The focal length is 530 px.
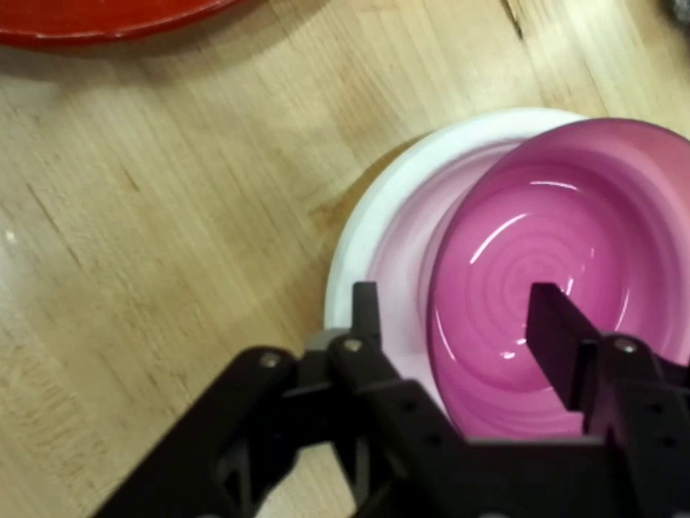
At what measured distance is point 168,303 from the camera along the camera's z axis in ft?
0.656

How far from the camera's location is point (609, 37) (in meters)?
0.222

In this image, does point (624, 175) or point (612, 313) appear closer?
point (624, 175)

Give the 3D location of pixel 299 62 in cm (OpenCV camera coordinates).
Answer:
(-1.7, -7.4, 20.0)

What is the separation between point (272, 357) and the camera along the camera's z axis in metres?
0.116

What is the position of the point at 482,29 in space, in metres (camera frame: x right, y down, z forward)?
(0.056, -0.093, 0.212)

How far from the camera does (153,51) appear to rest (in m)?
0.190

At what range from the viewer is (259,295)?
0.675ft

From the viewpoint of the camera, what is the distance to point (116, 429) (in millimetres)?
201

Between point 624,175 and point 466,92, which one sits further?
point 466,92

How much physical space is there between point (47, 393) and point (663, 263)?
233mm

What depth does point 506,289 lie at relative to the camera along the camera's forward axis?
0.200m

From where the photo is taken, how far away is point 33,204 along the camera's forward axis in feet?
0.617

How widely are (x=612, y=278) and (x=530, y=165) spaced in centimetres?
5.9

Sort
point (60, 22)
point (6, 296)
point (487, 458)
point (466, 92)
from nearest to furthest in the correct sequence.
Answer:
point (487, 458) < point (60, 22) < point (6, 296) < point (466, 92)

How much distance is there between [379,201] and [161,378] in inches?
4.16

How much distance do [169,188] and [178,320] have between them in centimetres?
5.0

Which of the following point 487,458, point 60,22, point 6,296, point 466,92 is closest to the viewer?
point 487,458

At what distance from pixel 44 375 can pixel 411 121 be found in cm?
16.7

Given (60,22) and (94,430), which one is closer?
(60,22)

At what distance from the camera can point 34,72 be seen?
0.184 metres

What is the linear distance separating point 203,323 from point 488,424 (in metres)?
0.111

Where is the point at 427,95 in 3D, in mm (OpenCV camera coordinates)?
(33, -66, 210)
